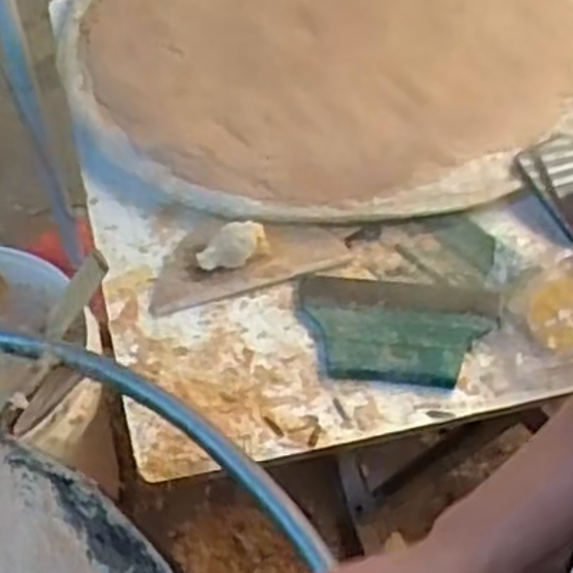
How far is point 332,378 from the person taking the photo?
871mm

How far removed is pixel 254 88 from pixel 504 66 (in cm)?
30.3

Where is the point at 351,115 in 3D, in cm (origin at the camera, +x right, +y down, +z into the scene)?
(7.5, -20.0, 106.9)

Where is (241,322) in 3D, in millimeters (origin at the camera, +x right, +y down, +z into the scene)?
(-46, 37, 923)

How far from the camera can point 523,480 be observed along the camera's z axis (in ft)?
1.611

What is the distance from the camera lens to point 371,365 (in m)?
0.873

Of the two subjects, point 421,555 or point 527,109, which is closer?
point 421,555

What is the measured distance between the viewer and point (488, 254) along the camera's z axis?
3.173ft

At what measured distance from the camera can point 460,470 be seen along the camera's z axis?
59.75 inches

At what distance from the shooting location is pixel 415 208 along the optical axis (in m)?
0.990

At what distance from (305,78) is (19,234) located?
0.955m

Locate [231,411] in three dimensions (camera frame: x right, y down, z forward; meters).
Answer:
(-0.052, 0.119, 0.847)

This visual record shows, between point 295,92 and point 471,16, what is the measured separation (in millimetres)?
255

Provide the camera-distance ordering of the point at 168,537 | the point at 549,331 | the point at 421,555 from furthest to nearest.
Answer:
the point at 168,537
the point at 549,331
the point at 421,555

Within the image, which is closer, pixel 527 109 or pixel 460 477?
pixel 527 109

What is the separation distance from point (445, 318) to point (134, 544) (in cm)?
45.6

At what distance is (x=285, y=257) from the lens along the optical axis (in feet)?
3.168

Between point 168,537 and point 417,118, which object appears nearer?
point 417,118

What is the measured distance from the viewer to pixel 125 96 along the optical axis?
108.1cm

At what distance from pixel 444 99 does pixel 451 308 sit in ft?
0.941

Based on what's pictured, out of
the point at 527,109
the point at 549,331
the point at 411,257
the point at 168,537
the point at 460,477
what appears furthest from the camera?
the point at 460,477

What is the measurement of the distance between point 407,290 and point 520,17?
0.435 metres

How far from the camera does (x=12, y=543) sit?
0.559 meters
